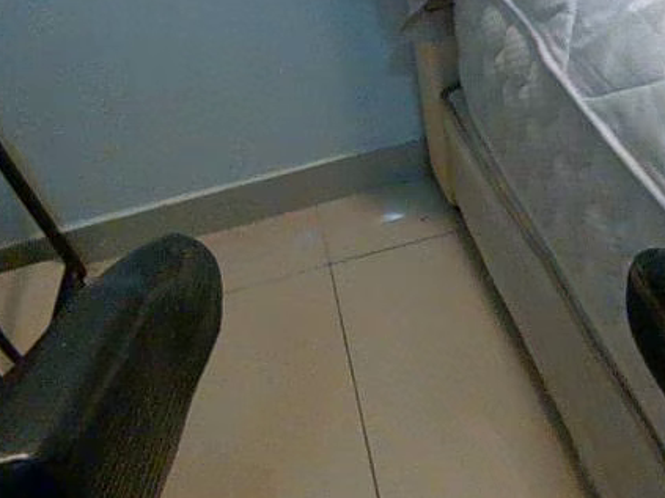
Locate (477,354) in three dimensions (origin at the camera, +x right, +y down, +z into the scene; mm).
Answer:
(200, 144, 877)

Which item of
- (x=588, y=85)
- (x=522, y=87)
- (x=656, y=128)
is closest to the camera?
(x=656, y=128)

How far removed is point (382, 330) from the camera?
0.950m

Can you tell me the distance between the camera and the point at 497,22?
2.053 feet

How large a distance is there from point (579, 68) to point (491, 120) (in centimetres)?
26.0

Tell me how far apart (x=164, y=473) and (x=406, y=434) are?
2.593ft

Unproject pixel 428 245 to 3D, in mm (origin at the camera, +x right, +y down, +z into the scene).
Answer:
(158, -6, 1039)

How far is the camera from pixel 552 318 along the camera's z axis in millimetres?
667

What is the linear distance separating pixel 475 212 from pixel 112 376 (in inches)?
34.11

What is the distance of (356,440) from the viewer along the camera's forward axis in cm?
85.1

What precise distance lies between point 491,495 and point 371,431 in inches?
6.82

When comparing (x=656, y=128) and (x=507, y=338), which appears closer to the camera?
(x=656, y=128)

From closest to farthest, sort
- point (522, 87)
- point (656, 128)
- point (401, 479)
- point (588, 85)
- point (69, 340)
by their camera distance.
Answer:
point (69, 340)
point (656, 128)
point (588, 85)
point (522, 87)
point (401, 479)

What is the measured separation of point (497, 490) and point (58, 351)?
774 millimetres

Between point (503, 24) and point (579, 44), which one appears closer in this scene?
point (579, 44)

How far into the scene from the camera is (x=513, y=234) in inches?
29.09

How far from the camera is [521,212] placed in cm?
71.8

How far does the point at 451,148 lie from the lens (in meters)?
0.957

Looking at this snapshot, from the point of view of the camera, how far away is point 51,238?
1.129m

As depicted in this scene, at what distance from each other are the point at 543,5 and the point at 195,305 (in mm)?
526

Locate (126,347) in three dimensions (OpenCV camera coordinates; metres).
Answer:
(-0.022, 0.010, 0.070)

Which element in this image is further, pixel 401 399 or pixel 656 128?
pixel 401 399

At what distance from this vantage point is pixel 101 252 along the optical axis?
4.129ft
